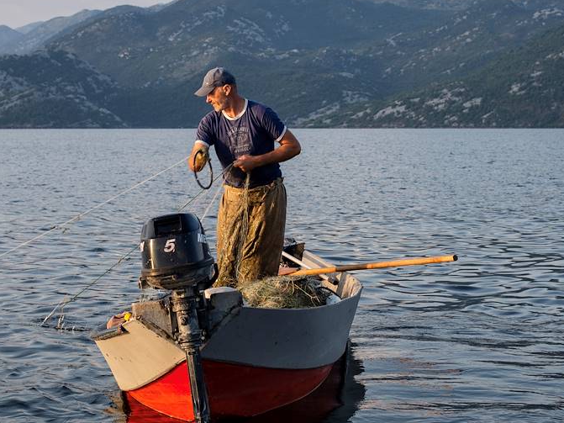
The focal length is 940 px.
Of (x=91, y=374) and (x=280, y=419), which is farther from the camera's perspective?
(x=91, y=374)

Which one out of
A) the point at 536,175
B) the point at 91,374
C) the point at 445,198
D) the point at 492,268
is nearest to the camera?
the point at 91,374

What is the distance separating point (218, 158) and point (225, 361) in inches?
133

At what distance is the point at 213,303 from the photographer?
392 inches

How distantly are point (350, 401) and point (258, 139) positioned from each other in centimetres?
383

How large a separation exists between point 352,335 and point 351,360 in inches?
71.9

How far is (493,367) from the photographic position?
47.2 ft

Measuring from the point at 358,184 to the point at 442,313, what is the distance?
40380 millimetres

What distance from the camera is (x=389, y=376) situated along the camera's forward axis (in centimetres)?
1416

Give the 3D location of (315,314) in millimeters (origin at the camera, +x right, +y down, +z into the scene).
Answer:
(409, 1260, 11525)

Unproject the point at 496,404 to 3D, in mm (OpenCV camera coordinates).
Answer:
(2835, 2546, 12549)

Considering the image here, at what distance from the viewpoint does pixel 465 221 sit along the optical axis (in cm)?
3684

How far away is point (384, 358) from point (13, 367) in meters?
5.85

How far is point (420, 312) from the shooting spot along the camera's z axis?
18.8 m

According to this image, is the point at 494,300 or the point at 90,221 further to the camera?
the point at 90,221

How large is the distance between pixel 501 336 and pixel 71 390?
7504 mm

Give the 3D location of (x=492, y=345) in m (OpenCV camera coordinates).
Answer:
(3.53, 2.24, 15.88)

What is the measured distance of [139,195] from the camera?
171 feet

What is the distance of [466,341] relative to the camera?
53.0 ft

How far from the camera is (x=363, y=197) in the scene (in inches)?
1915

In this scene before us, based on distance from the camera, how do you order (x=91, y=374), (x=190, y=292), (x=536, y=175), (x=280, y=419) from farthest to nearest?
(x=536, y=175)
(x=91, y=374)
(x=280, y=419)
(x=190, y=292)

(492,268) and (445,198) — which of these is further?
(445,198)

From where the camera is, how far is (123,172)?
7976 centimetres
